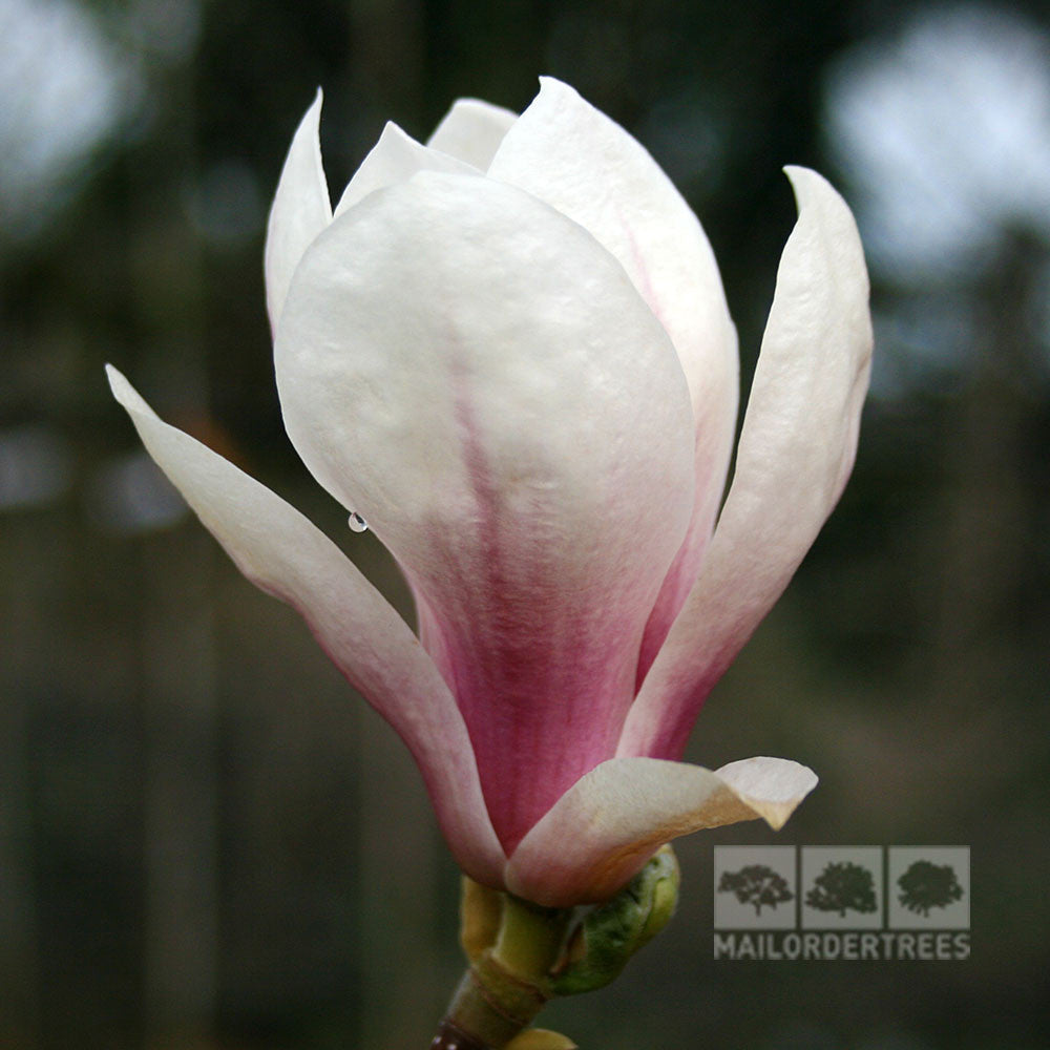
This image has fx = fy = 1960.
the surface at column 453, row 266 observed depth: 9.1 in
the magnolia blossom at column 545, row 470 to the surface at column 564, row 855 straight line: 2.1 in
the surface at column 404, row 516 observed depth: 9.8 in
